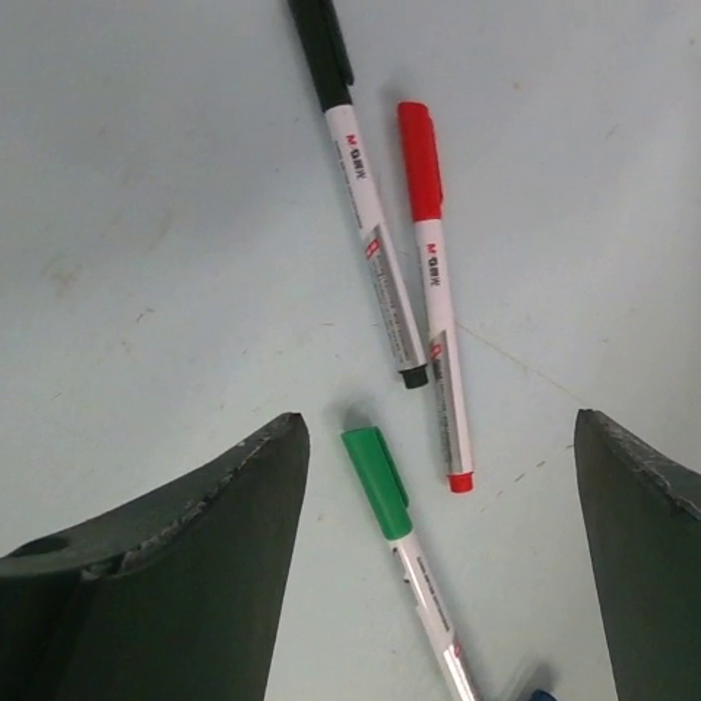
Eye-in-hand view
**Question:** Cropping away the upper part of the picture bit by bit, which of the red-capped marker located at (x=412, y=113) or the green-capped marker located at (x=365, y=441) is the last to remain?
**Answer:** The green-capped marker

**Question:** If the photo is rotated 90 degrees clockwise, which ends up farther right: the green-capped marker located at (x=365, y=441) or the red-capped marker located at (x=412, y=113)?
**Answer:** The red-capped marker

